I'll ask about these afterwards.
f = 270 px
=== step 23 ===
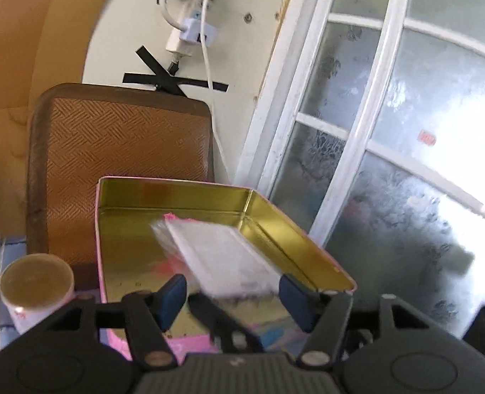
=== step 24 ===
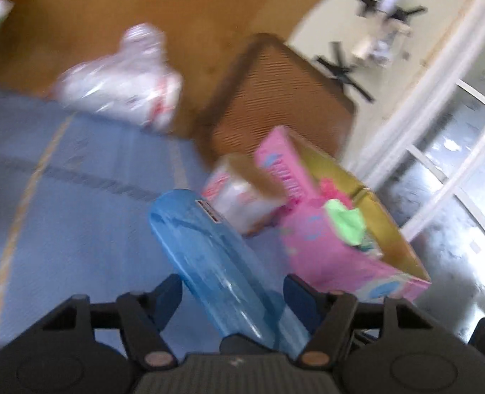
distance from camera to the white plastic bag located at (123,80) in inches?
11.5 inches

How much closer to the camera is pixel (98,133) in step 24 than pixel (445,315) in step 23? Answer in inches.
2.4 inches

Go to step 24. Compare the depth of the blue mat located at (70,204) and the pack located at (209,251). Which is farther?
The blue mat

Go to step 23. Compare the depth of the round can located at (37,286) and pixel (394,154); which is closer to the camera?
The round can located at (37,286)

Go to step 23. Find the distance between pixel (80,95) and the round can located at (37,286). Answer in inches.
11.6 inches

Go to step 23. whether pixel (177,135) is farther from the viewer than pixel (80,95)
Yep

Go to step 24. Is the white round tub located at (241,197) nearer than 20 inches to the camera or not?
Yep

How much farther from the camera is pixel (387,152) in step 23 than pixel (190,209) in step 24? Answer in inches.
10.3 inches

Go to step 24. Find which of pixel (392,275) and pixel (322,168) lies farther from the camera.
Pixel (322,168)

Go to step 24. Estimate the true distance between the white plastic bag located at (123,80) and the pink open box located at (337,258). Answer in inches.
12.9 inches

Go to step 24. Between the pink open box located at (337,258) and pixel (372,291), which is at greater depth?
Pixel (372,291)

